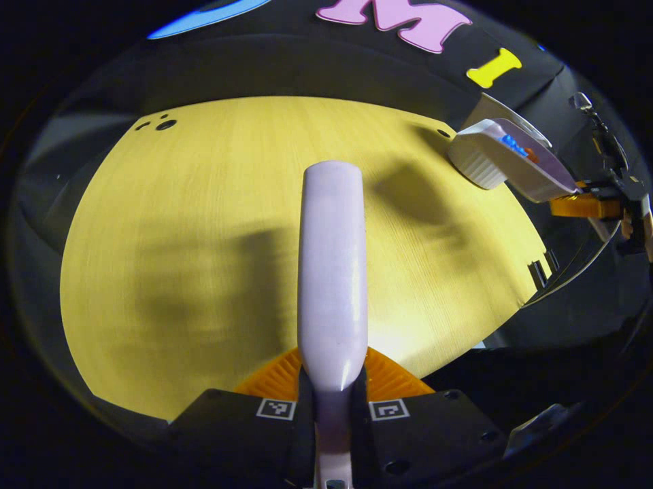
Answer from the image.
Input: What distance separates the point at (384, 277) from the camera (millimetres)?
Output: About 255 millimetres.
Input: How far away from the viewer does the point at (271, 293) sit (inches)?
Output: About 8.6 inches.
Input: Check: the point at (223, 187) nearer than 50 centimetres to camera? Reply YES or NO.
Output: YES.
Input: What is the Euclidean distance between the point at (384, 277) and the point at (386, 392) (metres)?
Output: About 0.187 metres.
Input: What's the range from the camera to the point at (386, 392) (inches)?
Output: About 3.0 inches.
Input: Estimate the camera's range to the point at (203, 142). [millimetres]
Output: About 318 millimetres.
